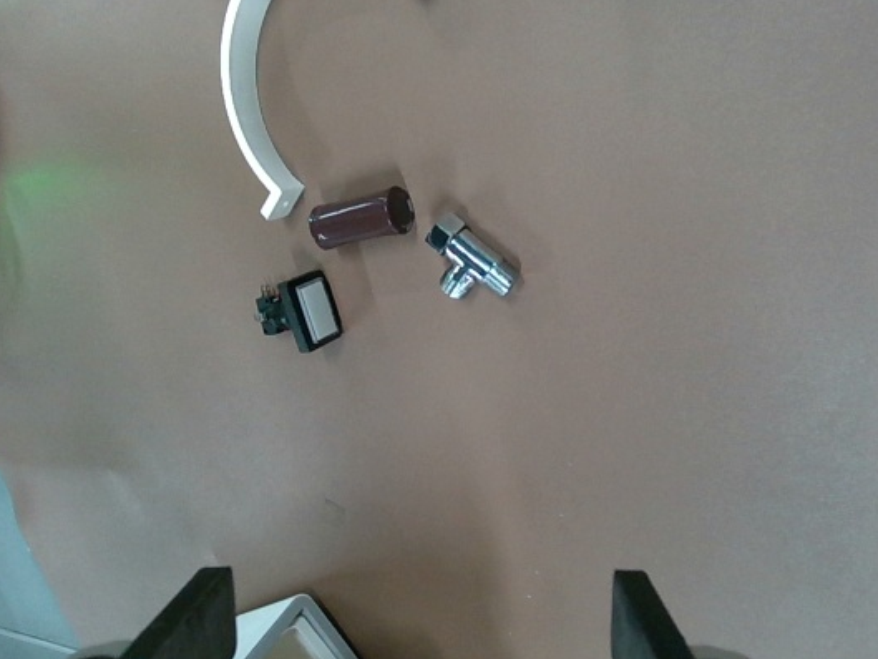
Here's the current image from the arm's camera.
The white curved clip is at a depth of 15.6 in.
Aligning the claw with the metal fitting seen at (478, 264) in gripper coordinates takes 0.7 in right and 3.9 in up.
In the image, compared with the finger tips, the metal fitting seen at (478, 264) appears higher.
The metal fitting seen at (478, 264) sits 9.6 in from the gripper's fingertips.
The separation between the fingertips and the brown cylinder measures 10.5 in.
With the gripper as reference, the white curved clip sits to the left.
